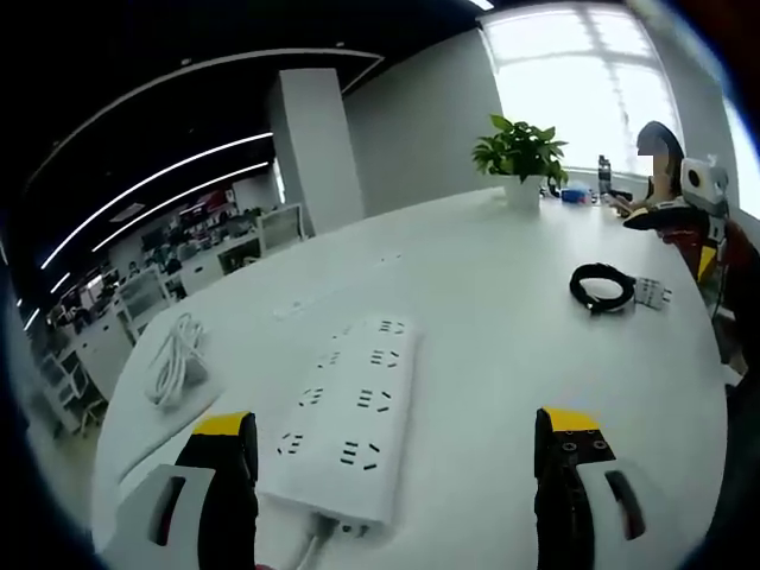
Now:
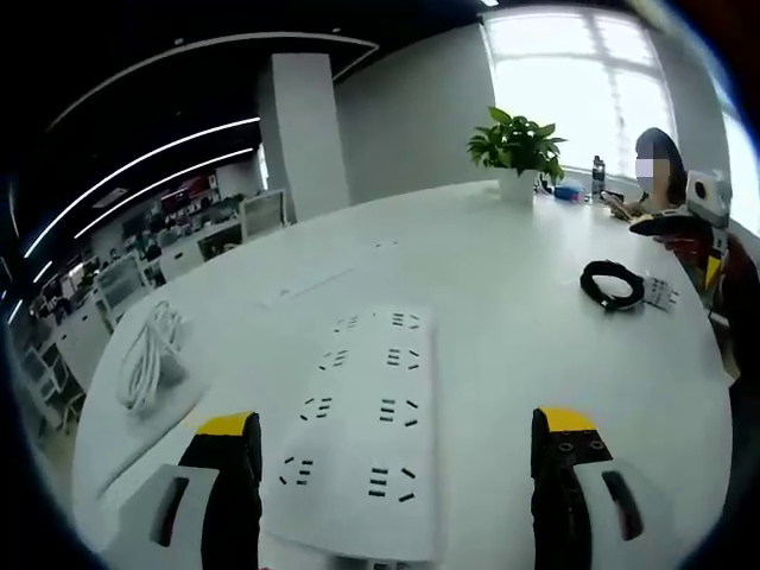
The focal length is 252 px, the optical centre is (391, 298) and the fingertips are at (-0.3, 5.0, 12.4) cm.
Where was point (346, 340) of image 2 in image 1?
[340, 344]
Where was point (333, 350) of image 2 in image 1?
[329, 352]
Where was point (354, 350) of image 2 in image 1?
[345, 352]
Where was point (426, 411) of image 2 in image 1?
[398, 400]
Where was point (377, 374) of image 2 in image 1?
[360, 371]
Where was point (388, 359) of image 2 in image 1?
[372, 358]
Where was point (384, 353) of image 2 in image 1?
[369, 354]
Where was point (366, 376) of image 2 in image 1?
[352, 372]
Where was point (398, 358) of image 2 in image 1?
[380, 357]
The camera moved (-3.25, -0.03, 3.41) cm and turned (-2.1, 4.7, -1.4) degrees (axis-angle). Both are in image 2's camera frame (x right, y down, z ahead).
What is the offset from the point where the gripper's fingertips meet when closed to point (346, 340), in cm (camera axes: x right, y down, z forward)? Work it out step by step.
In image 1: (340, 344)
Lens distortion: small
Corrected for the turn = (340, 344) rotated by (2.1, -4.7, 1.4) degrees = (317, 334)
Shift in x = 317 - 346 = -29 px
Pixels from centre = 317 - 391 = -74 px
Depth = (focal length * move right - pixels from centre * move ahead) / shift = (252 * (-3.25) - (-74) * 3.41) / (-29) = (-819 - (-252.34)) / (-29) = -566.66 / (-29) = 19.5 cm
Right of the camera = (x - centre x) * depth / focal length = (346 - 391) * 19.5 / 252 = -3.5 cm
Down from the camera = (y - centre y) * depth / focal length = (340 - 298) * 19.5 / 252 = 3.2 cm
From the fingertips = (right, down, depth) - fingertips = (-3.5, 3.2, 19.5) - (-0.3, 5.0, 12.4) = (-3.2, -1.8, 7.1) cm
Between the fingers? no
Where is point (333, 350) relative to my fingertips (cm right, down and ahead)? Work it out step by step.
In image 1: (329, 352)
Lens distortion: small
Corrected for the turn = (329, 352) rotated by (2.1, -4.7, 1.4) degrees = (306, 342)
Shift in x = 306 - 333 = -27 px
Pixels from centre = 306 - 391 = -85 px
Depth = (focal length * move right - pixels from centre * move ahead) / shift = (252 * (-3.25) - (-85) * 3.41) / (-27) = (-819 - (-289.85)) / (-27) = -529.15 / (-27) = 19.6 cm
Right of the camera: about -4.7 cm
Down from the camera: about 4.2 cm
From the fingertips = (right, down, depth) - fingertips = (-4.7, 4.2, 19.6) - (-0.3, 5.0, 12.4) = (-4.4, -0.8, 7.2) cm
Between the fingers? no
